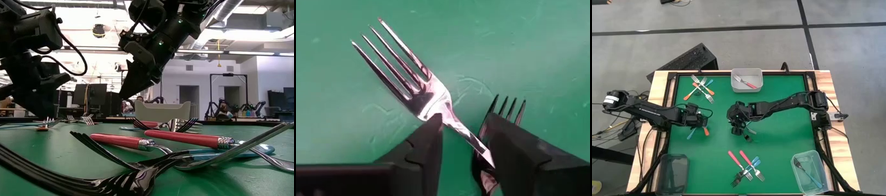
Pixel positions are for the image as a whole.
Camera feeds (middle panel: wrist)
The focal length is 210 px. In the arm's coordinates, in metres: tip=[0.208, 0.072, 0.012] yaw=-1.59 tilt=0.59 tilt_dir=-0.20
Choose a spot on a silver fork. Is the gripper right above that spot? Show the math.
Silver fork: pixel (402, 65)
Where the gripper would land: (458, 124)
Gap right in the image ≈ -0.036 m
Gap up in the image ≈ 0.038 m
Image right, in the arm's axes = (cos(yaw), sin(yaw)) = (cos(-1.59), sin(-1.59)) = (-0.019, -1.000)
Image up, in the arm's axes = (-sin(yaw), cos(yaw)) = (1.000, -0.019)
Move = gap right × image right + gap up × image up = -0.036 × (-0.019, -1.000) + 0.038 × (1.000, -0.019) = (0.039, 0.035) m
Goal = tip + move = (0.208, 0.072) + (0.039, 0.035) = (0.247, 0.107) m
Distance to move = √(0.039² + 0.035²) = 0.052 m
Lined up (within 0.02 m)? 0.052 ≥ 0.02, so no
